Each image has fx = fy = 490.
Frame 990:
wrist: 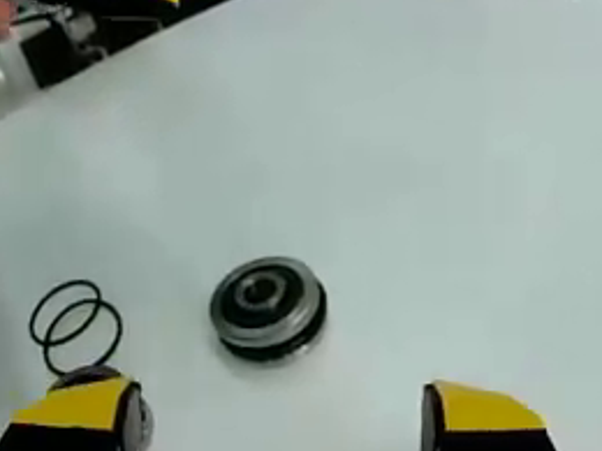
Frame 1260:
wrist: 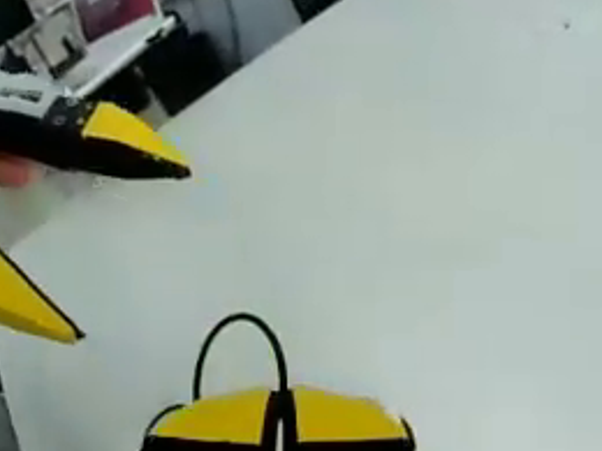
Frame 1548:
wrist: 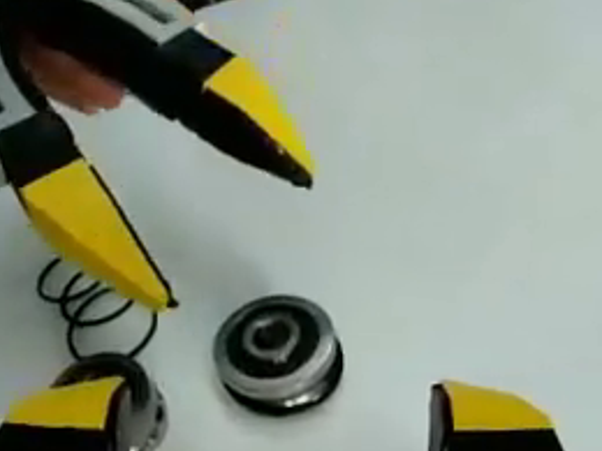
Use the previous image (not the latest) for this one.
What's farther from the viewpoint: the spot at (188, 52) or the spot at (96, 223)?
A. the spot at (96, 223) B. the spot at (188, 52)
B
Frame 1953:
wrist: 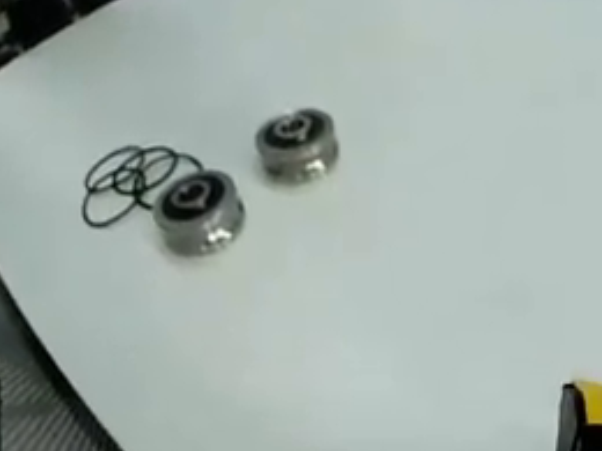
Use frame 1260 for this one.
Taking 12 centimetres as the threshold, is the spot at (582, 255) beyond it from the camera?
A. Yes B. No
A
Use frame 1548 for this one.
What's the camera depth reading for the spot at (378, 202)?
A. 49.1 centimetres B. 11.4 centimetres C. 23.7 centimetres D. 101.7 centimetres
C
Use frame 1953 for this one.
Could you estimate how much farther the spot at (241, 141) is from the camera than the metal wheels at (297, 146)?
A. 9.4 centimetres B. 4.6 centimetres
B
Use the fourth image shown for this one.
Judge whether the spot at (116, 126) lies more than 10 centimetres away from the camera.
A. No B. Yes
B
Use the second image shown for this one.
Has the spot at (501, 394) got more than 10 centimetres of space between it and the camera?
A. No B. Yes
B
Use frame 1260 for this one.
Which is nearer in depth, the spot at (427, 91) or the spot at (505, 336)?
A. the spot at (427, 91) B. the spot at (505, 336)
B
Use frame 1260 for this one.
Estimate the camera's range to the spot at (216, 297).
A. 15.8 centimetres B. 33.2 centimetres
B
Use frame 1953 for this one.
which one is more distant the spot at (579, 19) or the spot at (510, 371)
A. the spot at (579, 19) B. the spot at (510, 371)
A
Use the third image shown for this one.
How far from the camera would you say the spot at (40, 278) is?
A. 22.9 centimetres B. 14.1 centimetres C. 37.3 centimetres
A
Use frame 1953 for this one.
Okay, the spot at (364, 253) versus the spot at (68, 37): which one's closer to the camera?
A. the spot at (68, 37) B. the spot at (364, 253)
B
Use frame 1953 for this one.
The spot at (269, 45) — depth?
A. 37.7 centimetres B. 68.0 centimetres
A
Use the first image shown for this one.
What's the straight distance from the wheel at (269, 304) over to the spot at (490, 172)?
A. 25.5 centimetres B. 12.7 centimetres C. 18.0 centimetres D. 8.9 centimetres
B
